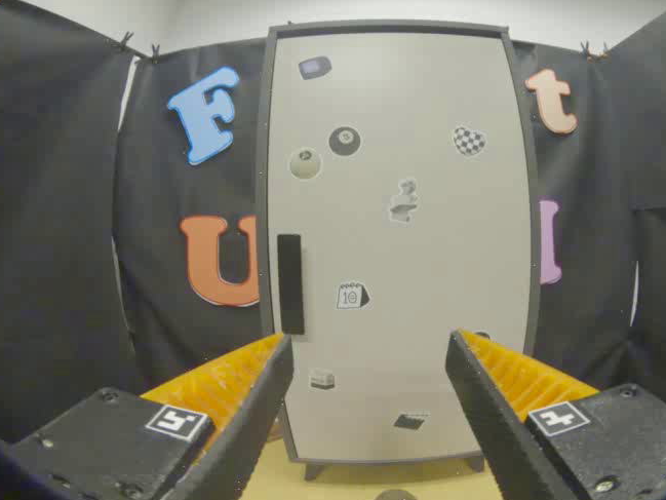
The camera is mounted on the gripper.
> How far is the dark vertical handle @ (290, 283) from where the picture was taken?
466 mm
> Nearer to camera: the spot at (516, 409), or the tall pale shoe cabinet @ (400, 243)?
the spot at (516, 409)
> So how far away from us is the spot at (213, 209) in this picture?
1051 mm
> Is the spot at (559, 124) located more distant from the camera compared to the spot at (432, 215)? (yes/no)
yes
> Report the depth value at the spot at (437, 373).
452 mm
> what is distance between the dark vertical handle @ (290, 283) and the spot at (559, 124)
1027 mm
